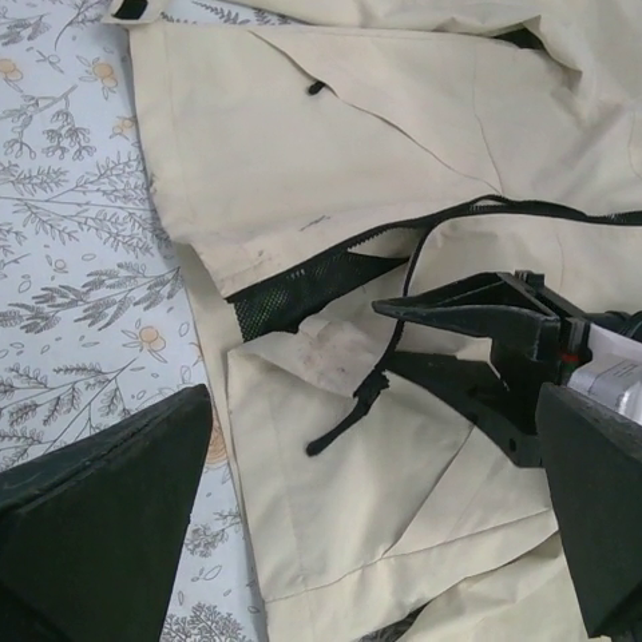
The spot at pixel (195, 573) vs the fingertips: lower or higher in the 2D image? lower
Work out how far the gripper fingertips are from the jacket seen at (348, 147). 13.4 inches
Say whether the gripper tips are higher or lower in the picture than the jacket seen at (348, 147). lower
